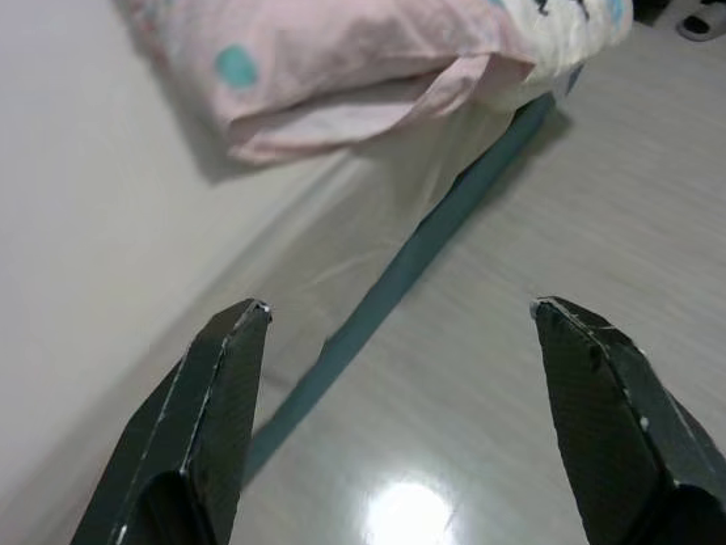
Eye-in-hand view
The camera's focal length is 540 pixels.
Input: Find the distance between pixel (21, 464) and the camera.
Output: 0.435 m.
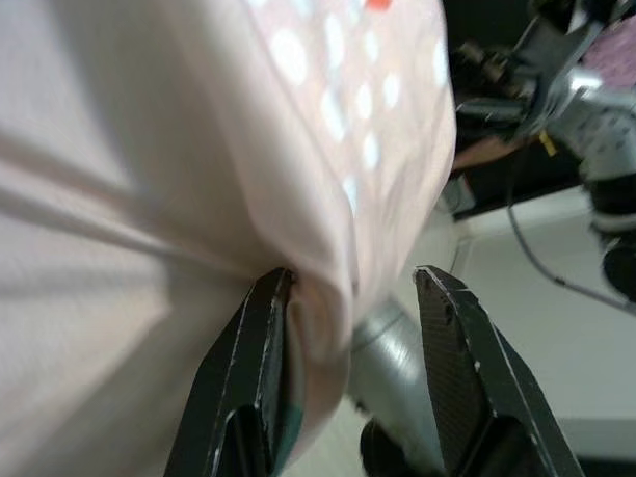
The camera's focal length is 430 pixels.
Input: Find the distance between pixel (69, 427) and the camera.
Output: 0.078 m.
